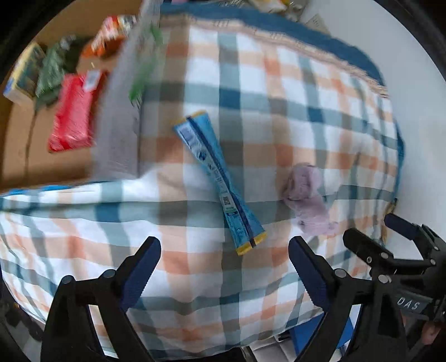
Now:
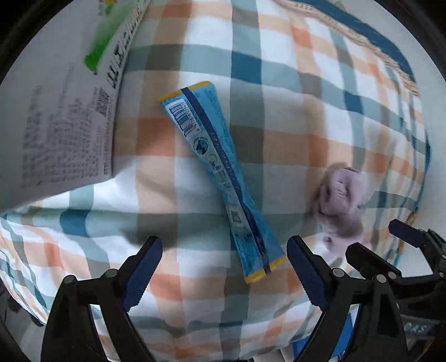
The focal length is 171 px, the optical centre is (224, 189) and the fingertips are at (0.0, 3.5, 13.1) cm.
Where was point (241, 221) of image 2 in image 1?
[230, 203]
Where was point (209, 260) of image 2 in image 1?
[208, 236]
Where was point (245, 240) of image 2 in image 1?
[234, 217]
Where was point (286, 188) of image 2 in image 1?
[261, 182]
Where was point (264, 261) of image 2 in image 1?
[249, 236]
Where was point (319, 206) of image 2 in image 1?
[288, 194]
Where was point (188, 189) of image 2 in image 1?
[192, 184]
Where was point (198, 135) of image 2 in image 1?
[199, 148]
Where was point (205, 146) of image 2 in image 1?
[204, 155]
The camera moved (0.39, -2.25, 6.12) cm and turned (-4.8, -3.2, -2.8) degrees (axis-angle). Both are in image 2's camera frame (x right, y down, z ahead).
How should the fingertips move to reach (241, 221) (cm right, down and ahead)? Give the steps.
Same point in image 1: (230, 203)
Lens distortion: small
Without the rotation = (230, 203) rotated by (4.8, 3.2, 2.8) degrees = (239, 189)
Shift in y = 189 - 221 = -32 px
Pixels from centre = 189 - 189 = 0 px
Depth = (focal length × move down - pixels from centre × move ahead) / shift = (171 × (-2.25) - 0 × 6.12) / (-32) = (-384.75 - 0) / (-32) = -384.75 / (-32) = 12.0 cm
Right of the camera = (x - centre x) × depth / focal length = (241 - 224) × 12.0 / 171 = 1.2 cm
Down from the camera = (y - centre y) × depth / focal length = (221 - 189) × 12.0 / 171 = 2.2 cm
Offset = (right, down, depth) - fingertips = (1.2, 2.2, 12.0) - (0.0, 3.5, 13.1) = (1.2, -1.3, -1.1) cm
Would closing now pinch that exact spot? maybe
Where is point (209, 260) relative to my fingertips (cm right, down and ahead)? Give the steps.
Same point in image 1: (208, 236)
Lens distortion: too large to triangulate
Estimated depth ≈ 13.7 cm
Right of the camera ≈ -1.3 cm
Down from the camera ≈ 6.1 cm
Offset = (right, down, depth) - fingertips = (-1.3, 6.1, 13.7) - (0.0, 3.5, 13.1) = (-1.3, 2.6, 0.6) cm
Would closing now pinch that exact spot? no
